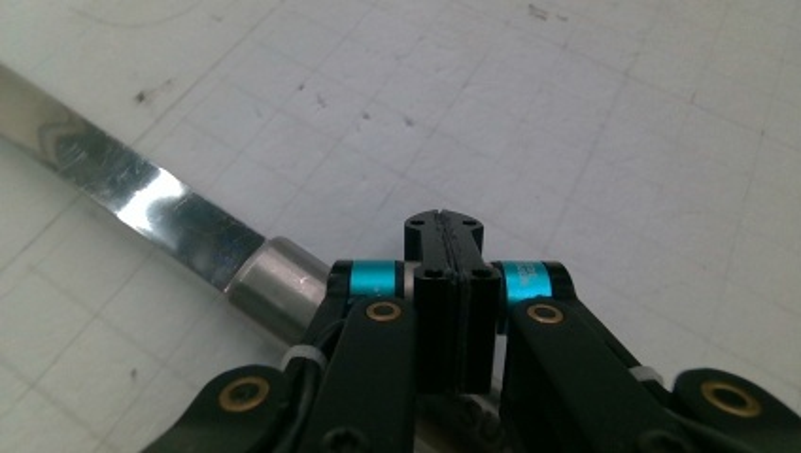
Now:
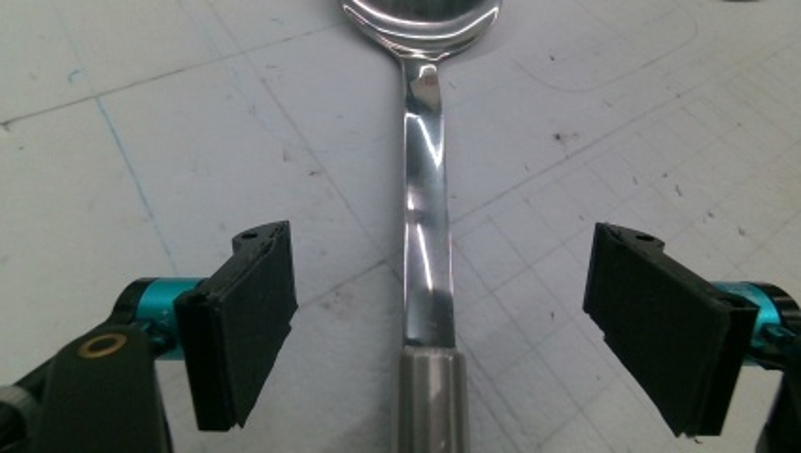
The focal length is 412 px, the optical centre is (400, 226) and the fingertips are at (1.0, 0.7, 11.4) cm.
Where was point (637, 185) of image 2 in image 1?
[261, 119]
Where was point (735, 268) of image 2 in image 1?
[401, 178]
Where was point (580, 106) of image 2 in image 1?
[176, 38]
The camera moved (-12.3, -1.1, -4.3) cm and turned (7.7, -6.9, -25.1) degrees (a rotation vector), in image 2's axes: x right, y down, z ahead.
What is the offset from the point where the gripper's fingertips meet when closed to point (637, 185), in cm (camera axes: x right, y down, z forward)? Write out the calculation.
Same point in image 1: (261, 119)
Lens distortion: small
Without the rotation = (261, 119) rotated by (-7.7, 6.9, 25.1) degrees = (359, 142)
Shift in x = 359 - 637 = -278 px
Pixels from centre = 359 - 400 = -41 px
Depth = (focal length · move right - pixels from centre · move ahead) / shift = (412 · (-12.3) - (-41) · (-4.3)) / (-278) = (-5067.6 - 176.3) / (-278) = -5243.9 / (-278) = 18.9 cm
Right of the camera = (x - centre x) · depth / focal length = (637 - 400) · 18.9 / 412 = 10.9 cm
Down from the camera = (y - centre y) · depth / focal length = (185 - 226) · 18.9 / 412 = -1.9 cm
From the fingertips = (right, down, depth) - fingertips = (10.9, -1.9, 18.9) - (1.0, 0.7, 11.4) = (9.9, -2.6, 7.5) cm
Between the fingers? no
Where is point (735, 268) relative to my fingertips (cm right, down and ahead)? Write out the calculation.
Same point in image 1: (401, 178)
Lens distortion: small
Without the rotation = (401, 178) rotated by (-7.7, 6.9, 25.1) degrees = (458, 247)
Shift in x = 458 - 735 = -277 px
Pixels from centre = 458 - 400 = 58 px
Depth = (focal length · move right - pixels from centre · move ahead) / shift = (412 · (-12.3) - 58 · (-4.3)) / (-277) = (-5067.6 - (-249.4)) / (-277) = -4818.2 / (-277) = 17.4 cm
Right of the camera ≈ 14.3 cm
Down from the camera ≈ 1.8 cm
From the fingertips = (right, down, depth) - fingertips = (14.3, 1.8, 17.4) - (1.0, 0.7, 11.4) = (13.3, 1.1, 6.0) cm
Between the fingers? no
